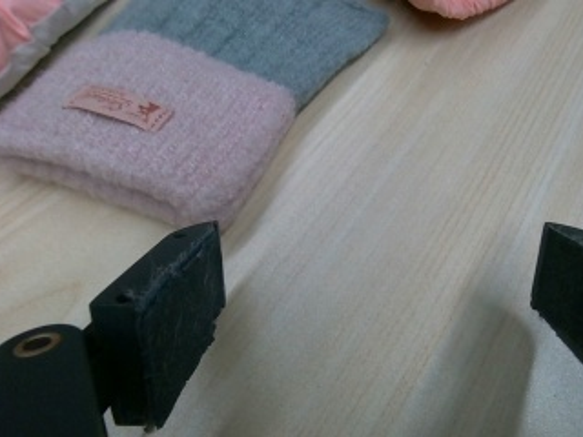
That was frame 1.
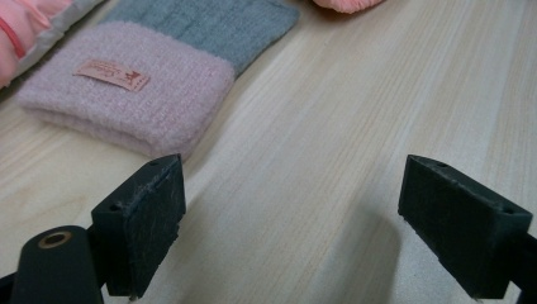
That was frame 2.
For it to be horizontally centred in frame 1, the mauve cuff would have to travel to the right.
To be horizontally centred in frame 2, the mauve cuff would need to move right.
